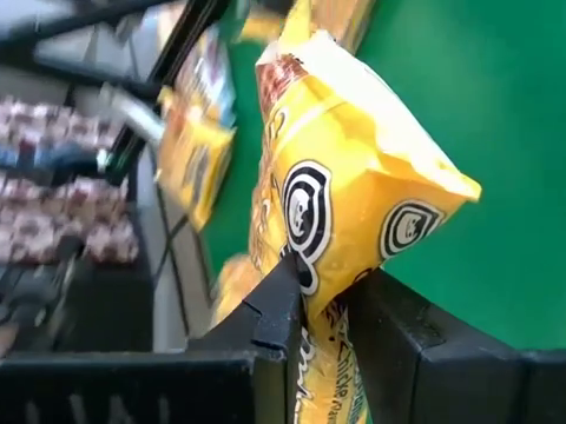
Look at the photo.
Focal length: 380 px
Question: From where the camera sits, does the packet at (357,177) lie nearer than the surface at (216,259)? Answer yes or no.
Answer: yes

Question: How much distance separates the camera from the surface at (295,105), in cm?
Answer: ~9.8 cm

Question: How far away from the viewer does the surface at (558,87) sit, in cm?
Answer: ~23.0 cm

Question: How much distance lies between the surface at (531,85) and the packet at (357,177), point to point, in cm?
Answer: ~23.3 cm

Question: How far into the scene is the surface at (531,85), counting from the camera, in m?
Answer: ~0.242 m

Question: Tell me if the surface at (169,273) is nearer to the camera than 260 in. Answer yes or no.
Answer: yes

